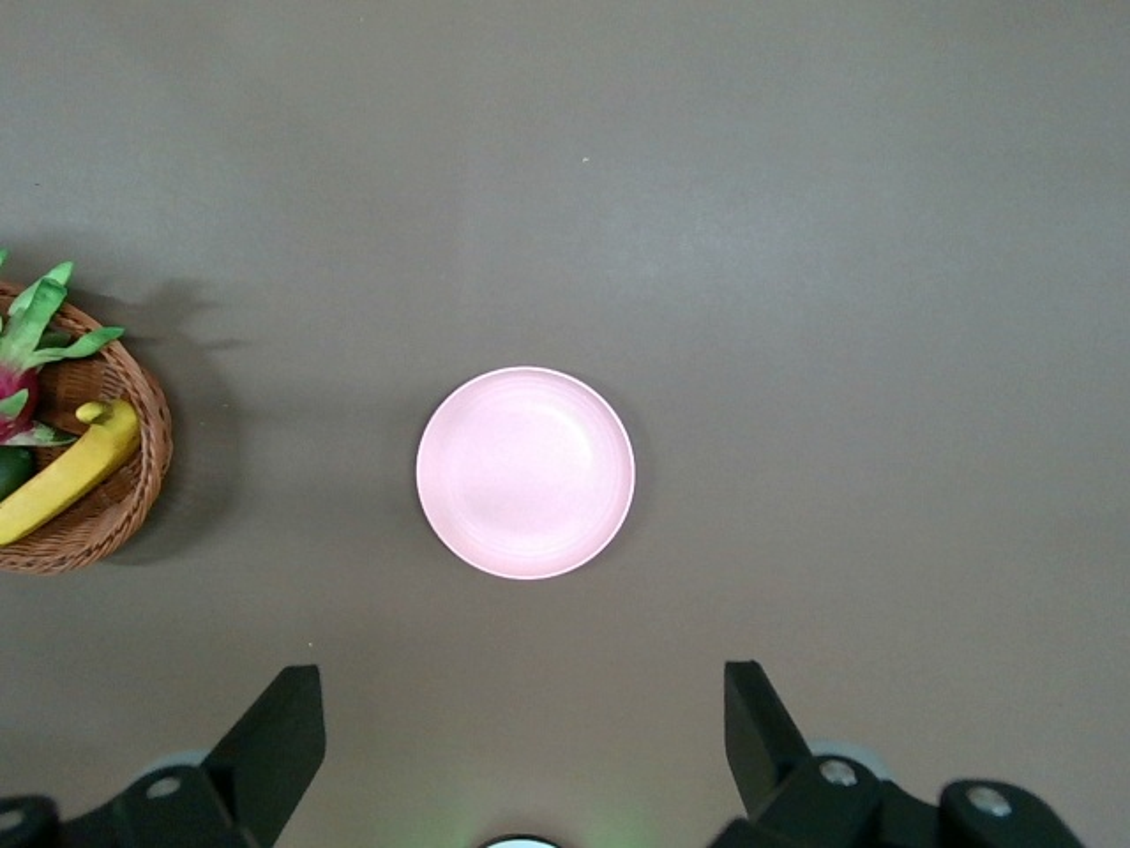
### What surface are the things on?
They are on a plain, smooth grey surface.

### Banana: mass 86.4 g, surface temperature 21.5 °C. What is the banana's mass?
The banana's mass is 86.4 g.

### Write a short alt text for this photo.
A pink plate sits on a grey surface near a wicker basket holding a banana and other fruit, with black gripper fingers at the bottom.

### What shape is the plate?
Round

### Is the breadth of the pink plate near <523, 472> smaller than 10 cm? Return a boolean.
false

